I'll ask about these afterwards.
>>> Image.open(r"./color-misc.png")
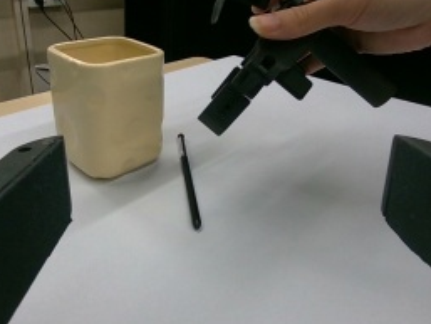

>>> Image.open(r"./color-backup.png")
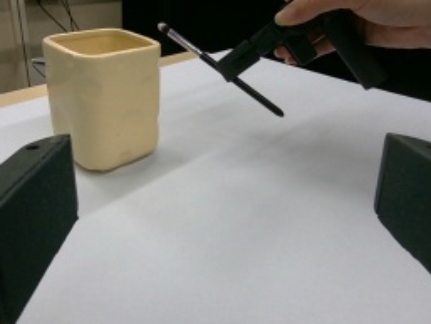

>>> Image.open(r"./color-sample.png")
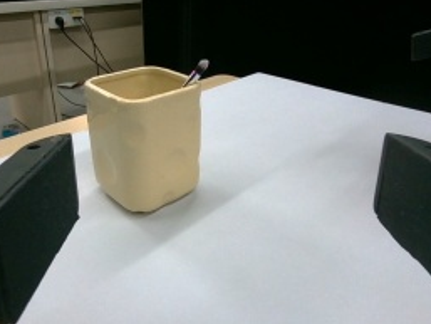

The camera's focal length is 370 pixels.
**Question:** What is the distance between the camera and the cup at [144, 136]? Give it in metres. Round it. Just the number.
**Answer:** 0.29

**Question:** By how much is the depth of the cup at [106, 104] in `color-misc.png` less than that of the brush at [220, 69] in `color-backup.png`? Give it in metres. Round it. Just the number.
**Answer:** 0.07

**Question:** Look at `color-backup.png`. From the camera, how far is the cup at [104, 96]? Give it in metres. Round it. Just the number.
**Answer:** 0.29

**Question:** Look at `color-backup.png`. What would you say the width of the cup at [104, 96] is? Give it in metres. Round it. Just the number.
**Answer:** 0.10

